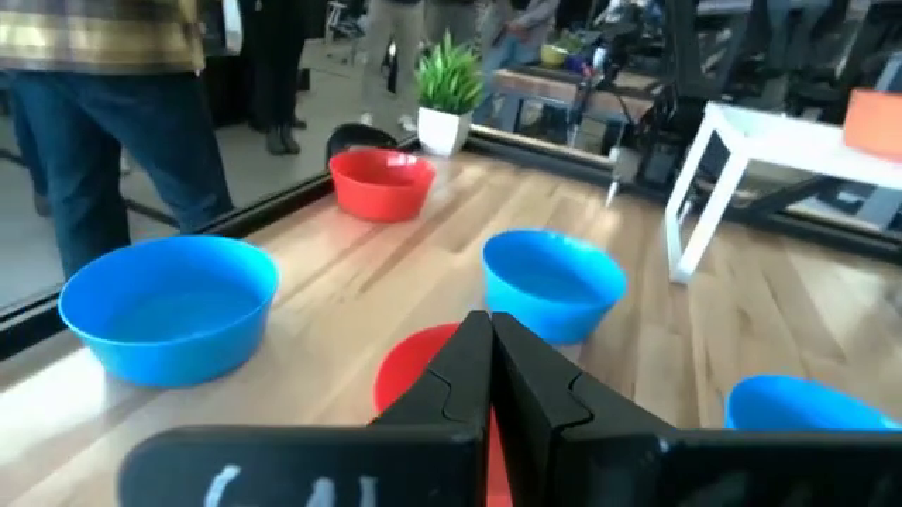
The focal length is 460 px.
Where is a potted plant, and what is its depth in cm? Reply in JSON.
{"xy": [448, 79], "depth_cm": 69.0}
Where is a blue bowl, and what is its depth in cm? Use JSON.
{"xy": [164, 304], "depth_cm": 33.0}
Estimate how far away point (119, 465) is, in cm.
23.6
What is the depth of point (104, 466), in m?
0.234
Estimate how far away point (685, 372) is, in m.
0.358
